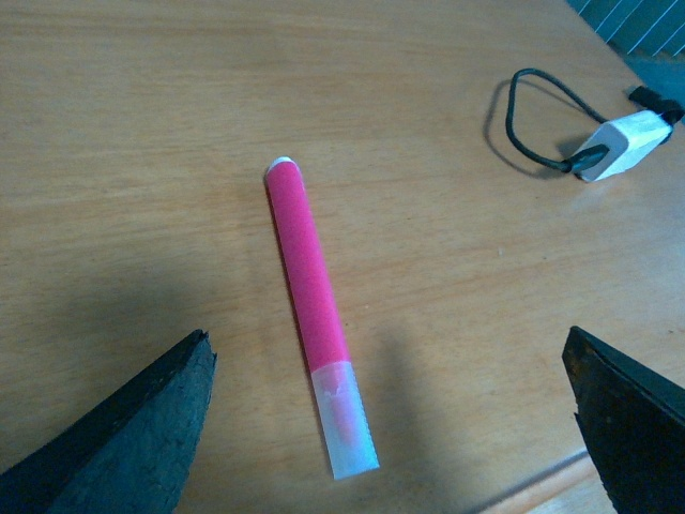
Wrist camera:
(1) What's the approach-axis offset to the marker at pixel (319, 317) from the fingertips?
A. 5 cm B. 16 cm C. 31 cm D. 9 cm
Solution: A
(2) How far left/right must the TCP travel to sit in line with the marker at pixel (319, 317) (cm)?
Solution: 2 cm left.
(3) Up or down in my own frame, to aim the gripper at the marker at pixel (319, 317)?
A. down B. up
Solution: A
